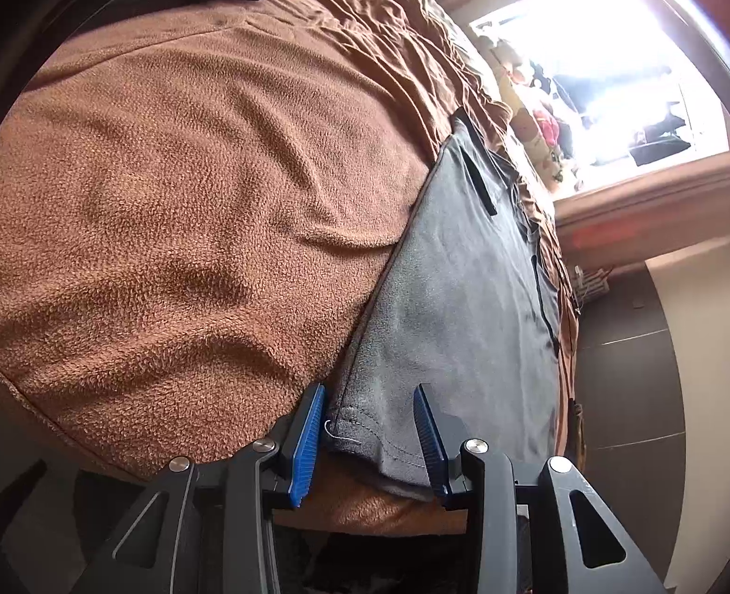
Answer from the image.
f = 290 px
Let me know whether pixel (x=367, y=446) is farther from the camera than 70 millimetres.
=> yes
Distance of pixel (x=405, y=431) from the lens (millimeters)? Use a full sentence.
=> The depth of pixel (x=405, y=431) is 130 millimetres.
Give the depth of pixel (x=483, y=78) relative to the camera. [millimeters] Use a full sentence.
=> Pixel (x=483, y=78) has a depth from the camera of 727 millimetres.
Which is nearer in depth, pixel (x=507, y=247) or pixel (x=188, y=434)? Use a full sentence.
=> When pixel (x=507, y=247) and pixel (x=188, y=434) are compared by distance to the camera, the closer is pixel (x=188, y=434).
the depth at pixel (x=443, y=155) (millimeters)? Use a full sentence.
=> Pixel (x=443, y=155) lies at roughly 291 millimetres from the camera.
Estimate depth: pixel (x=284, y=212). [millimeters] Use a full sentence.
=> The depth of pixel (x=284, y=212) is 123 millimetres.
Between pixel (x=284, y=212) and pixel (x=367, y=446), how far is it (millimeters)? Use a full sentence.
=> Pixel (x=284, y=212) lies at a distance from pixel (x=367, y=446) of about 108 millimetres.
For the log: distance between pixel (x=507, y=247) and pixel (x=188, y=434) (millimeters)? Use a full sentence.
=> Measured in 3D, the distance from pixel (x=507, y=247) to pixel (x=188, y=434) is 463 millimetres.
